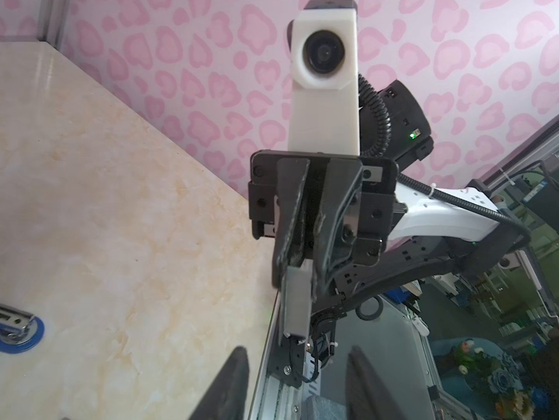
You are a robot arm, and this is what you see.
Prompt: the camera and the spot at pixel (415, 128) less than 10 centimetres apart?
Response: No

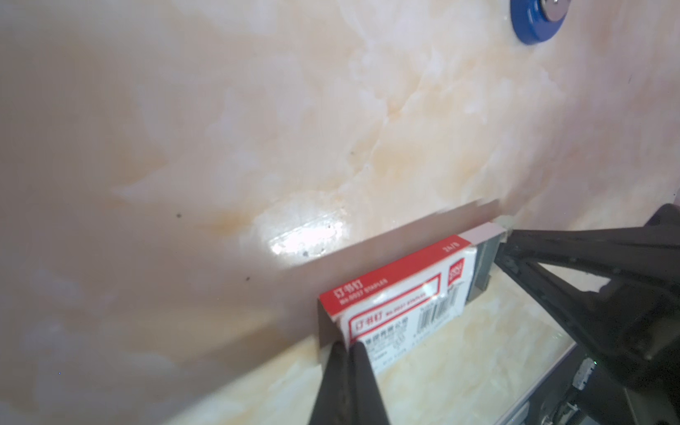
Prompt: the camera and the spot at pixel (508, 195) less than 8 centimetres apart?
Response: No

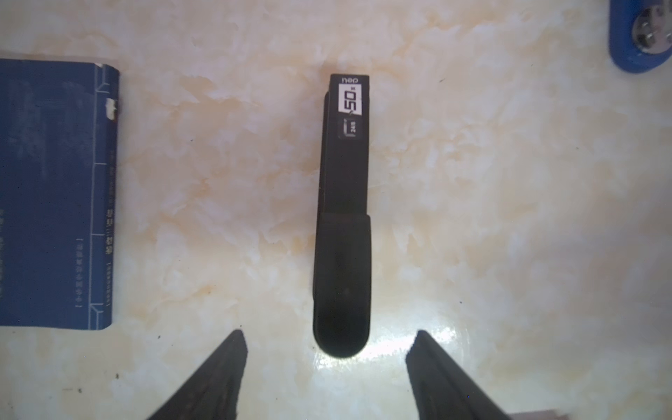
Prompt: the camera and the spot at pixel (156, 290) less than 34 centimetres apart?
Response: Yes

